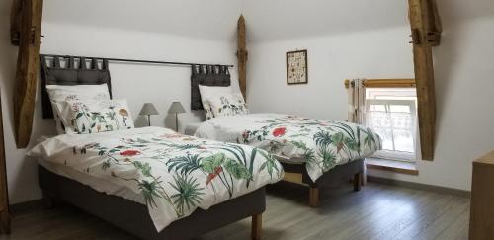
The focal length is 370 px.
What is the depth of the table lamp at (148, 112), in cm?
379.3
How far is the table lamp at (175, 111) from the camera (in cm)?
407.0
